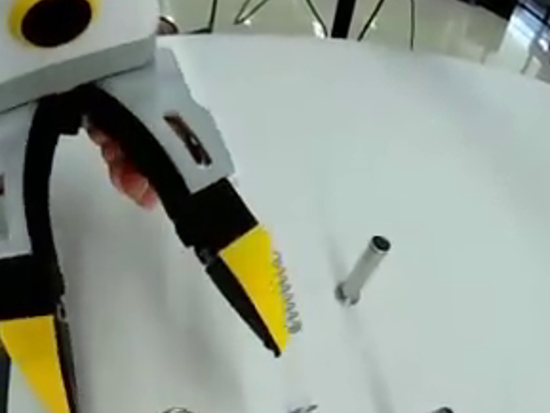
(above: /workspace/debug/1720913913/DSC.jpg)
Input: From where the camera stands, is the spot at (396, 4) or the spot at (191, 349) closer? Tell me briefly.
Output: Going with the spot at (191, 349).
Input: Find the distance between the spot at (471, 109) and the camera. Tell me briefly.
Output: 0.459 meters or so.
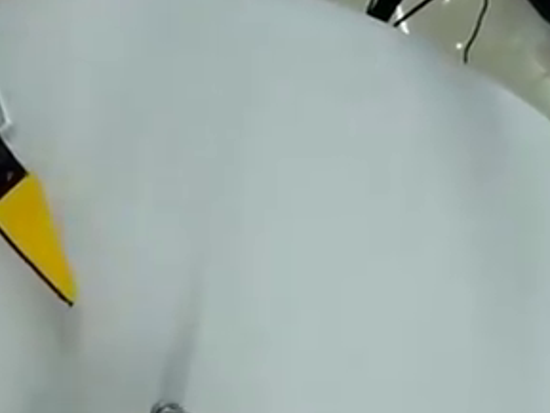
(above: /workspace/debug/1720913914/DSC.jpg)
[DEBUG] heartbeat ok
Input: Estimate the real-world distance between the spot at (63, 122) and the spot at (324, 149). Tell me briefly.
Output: approx 0.165 meters
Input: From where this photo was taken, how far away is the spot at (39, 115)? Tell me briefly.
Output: Looks like 0.211 meters.
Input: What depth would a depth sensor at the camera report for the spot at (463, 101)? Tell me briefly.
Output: It's roughly 0.358 meters from the lens.
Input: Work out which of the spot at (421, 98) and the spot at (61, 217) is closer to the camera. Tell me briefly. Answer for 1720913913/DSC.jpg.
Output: It's the spot at (61, 217).
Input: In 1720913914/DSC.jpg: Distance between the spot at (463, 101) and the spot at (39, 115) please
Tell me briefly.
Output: 0.362 meters
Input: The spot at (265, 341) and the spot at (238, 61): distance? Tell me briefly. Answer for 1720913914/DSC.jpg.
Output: Roughly 0.190 meters in a straight line.
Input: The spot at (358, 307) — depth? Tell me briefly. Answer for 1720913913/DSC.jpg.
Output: It's roughly 0.248 meters from the lens.
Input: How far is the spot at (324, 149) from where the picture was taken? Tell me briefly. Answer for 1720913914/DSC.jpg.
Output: 0.266 meters.
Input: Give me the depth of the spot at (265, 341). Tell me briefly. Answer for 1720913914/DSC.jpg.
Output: It's about 0.199 meters away.
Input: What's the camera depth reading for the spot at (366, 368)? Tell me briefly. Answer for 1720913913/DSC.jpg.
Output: Close to 0.222 meters.
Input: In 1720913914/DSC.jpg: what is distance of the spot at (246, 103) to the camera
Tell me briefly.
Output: Its depth is about 0.262 meters.
